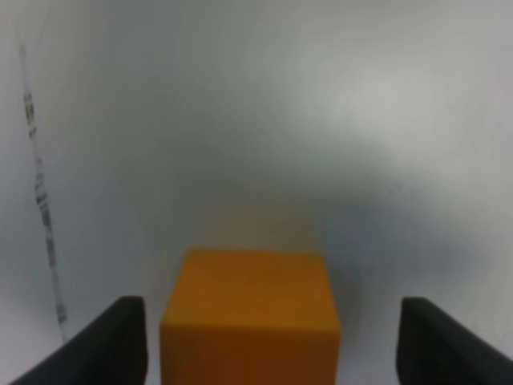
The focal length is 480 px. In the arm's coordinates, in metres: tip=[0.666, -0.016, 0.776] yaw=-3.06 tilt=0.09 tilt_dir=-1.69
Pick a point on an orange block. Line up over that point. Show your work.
Orange block: at (250, 317)
Where the gripper would land: (274, 314)
Error right in the image ~ -0.006 m
Error up in the image ~ 0.011 m
Image right, in the arm's axes = (cos(yaw), sin(yaw)) = (cos(-3.06), sin(-3.06)) = (-0.997, -0.082)
Image up, in the arm's axes = (-sin(yaw), cos(yaw)) = (0.082, -0.997)
Move = error right * image right + error up * image up = -0.006 * (-0.997, -0.082) + 0.011 * (0.082, -0.997) = (0.007, -0.010) m
Target = tip + move = (0.666, -0.016) + (0.007, -0.010) = (0.673, -0.026) m
Distance to move = sqrt(0.007**2 + (-0.010)**2) = 0.012 m
Lined up to begin with (within 0.02 m)? 0.012 < 0.02, so yes
